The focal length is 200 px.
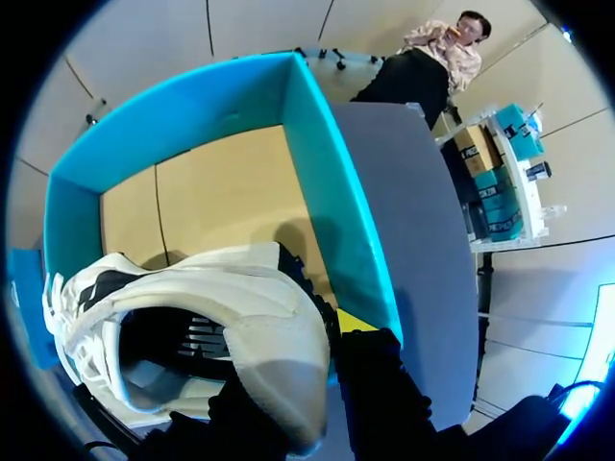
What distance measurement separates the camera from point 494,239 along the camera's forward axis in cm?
89.5

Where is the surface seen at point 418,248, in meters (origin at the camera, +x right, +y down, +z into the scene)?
(0.165, 0.020, 0.314)

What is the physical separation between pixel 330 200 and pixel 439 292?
0.284 meters

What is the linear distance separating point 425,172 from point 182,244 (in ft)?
1.389

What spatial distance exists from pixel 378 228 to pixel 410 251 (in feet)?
0.236

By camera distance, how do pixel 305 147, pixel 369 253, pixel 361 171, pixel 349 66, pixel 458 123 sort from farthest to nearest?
pixel 458 123 → pixel 349 66 → pixel 361 171 → pixel 305 147 → pixel 369 253

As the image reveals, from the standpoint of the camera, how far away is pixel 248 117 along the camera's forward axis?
0.229m

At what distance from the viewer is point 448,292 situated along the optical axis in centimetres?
32.4

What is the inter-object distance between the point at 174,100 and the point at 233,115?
0.290ft

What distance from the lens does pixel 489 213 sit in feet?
2.940

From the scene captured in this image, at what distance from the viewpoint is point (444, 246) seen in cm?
33.0

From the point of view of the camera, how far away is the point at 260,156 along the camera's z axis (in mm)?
260

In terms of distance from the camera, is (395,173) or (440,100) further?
(440,100)

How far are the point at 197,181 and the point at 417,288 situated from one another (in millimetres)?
378

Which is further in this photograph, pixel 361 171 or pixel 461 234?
pixel 461 234

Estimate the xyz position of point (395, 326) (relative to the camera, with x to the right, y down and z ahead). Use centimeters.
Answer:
(5.7, 6.9, 13.8)

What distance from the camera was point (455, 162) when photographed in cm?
102.4

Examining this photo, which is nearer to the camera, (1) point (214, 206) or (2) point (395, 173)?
(1) point (214, 206)

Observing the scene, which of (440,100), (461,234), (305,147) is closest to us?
(305,147)

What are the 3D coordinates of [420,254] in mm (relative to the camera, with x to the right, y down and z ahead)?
(169, 30, 314)

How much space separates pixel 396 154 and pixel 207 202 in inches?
12.52

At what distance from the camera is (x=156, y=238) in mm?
213

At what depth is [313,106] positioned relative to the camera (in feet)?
0.492
